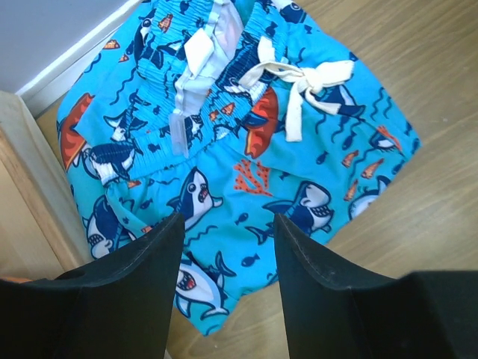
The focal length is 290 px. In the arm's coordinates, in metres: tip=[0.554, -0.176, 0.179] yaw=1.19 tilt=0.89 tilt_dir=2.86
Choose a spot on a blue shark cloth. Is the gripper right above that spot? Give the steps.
Blue shark cloth: pixel (241, 175)
Spot straight below the gripper: (249, 205)
Error right in the image ~ -0.008 m
Error up in the image ~ 0.026 m
Image right, in the arm's axes = (cos(yaw), sin(yaw)) = (cos(1.19), sin(1.19)) = (0.372, 0.928)
Image up, in the arm's axes = (-sin(yaw), cos(yaw)) = (-0.928, 0.372)
Move = error right * image right + error up * image up = -0.008 * (0.372, 0.928) + 0.026 * (-0.928, 0.372) = (-0.027, 0.002) m
New position = tip + move = (0.554, -0.176) + (-0.027, 0.002) = (0.527, -0.174) m
Length of the move = sqrt((-0.027)**2 + 0.002**2) = 0.027 m
Lined up (within 0.02 m)? 0.027 >= 0.02, so no
